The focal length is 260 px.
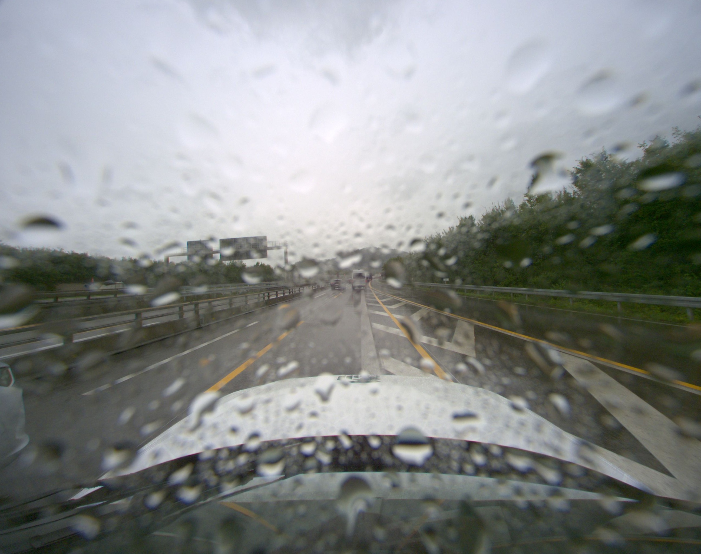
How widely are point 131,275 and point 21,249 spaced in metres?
12.9

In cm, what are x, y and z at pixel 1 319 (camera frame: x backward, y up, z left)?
(-950, -159, 1281)

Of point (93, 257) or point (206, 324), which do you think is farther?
point (93, 257)

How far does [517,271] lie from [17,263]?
53.8 metres

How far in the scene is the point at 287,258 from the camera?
48795 mm

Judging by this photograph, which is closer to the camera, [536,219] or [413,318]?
[413,318]

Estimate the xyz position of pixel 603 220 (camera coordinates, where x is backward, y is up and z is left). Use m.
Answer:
(-14.37, 2.95, -13.60)

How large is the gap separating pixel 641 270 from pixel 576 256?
12.4 feet

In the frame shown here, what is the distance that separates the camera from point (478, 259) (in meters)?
27.7

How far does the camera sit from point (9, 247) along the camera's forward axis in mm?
30518

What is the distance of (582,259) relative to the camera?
50.5 ft

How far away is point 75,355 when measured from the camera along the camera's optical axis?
4.68 meters

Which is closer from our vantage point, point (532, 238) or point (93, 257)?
point (532, 238)

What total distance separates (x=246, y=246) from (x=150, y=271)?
1778 centimetres

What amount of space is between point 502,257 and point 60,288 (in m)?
51.7

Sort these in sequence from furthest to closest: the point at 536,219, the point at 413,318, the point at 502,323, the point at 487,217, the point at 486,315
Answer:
the point at 487,217
the point at 486,315
the point at 536,219
the point at 413,318
the point at 502,323

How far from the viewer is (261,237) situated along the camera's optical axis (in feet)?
165

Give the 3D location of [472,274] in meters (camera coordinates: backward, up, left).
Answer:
(-28.15, 0.09, -12.54)

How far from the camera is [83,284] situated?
37080mm

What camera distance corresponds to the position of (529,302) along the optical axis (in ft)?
47.9

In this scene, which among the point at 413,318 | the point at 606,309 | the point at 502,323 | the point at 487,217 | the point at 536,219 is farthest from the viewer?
the point at 487,217

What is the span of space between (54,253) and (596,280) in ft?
187

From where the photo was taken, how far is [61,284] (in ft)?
113
